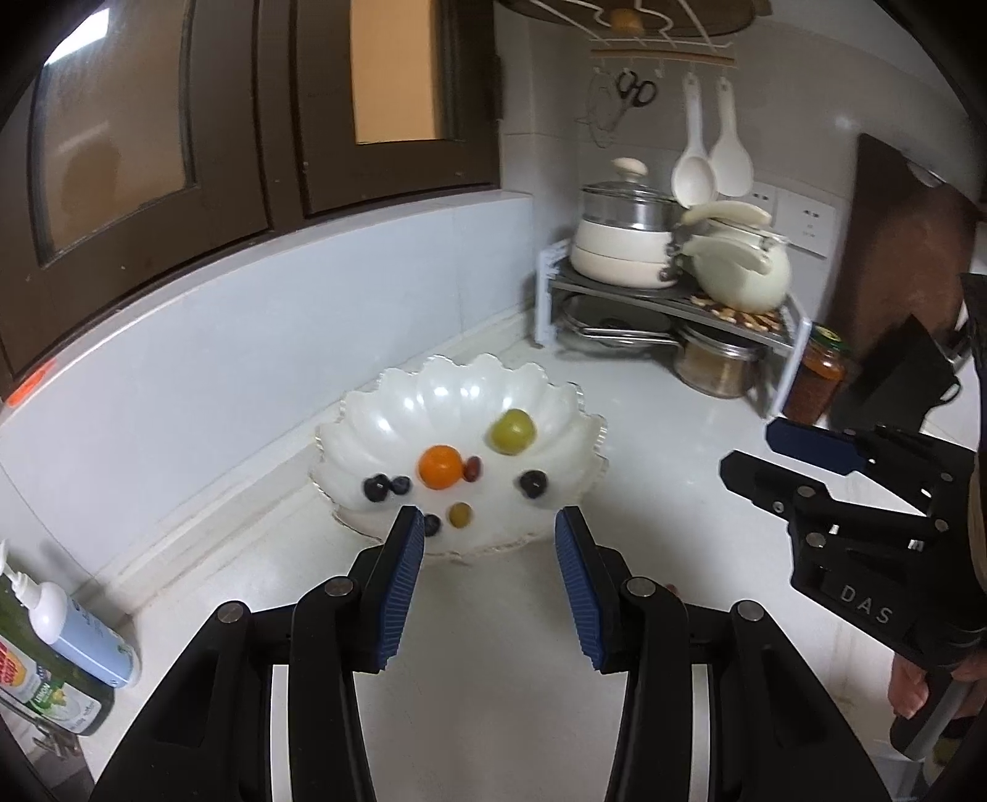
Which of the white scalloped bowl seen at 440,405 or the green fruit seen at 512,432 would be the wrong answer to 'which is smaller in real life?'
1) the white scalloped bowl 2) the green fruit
1)
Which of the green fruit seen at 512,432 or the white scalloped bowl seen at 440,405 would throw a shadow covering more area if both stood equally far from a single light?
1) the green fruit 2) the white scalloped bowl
2)
